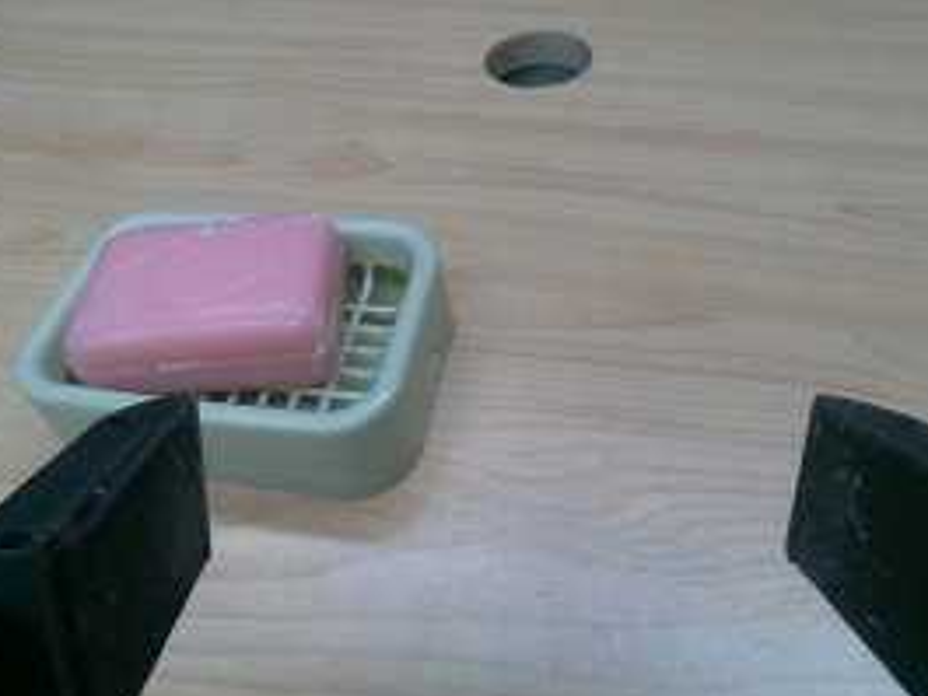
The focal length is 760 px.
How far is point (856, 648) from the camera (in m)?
0.183
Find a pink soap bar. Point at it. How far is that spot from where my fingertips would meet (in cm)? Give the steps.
Where the fingertips would meet: pixel (496, 453), depth ≈ 11.2 cm
Pink soap bar: pixel (211, 295), depth ≈ 21.7 cm
Ahead = object depth − fingertip depth = 21.7 − 11.2 = 10.5 cm
Right of the fingertips ≈ -7.3 cm
Down from the fingertips ≈ -3.9 cm
Distance = √(ahead² + right² + down²) = √(10.5² + (-7.3)² + (-3.9)²) = 13.4 cm
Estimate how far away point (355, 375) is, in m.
0.221
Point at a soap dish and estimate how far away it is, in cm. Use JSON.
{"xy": [327, 438], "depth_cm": 20.2}
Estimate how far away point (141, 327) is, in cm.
21.4
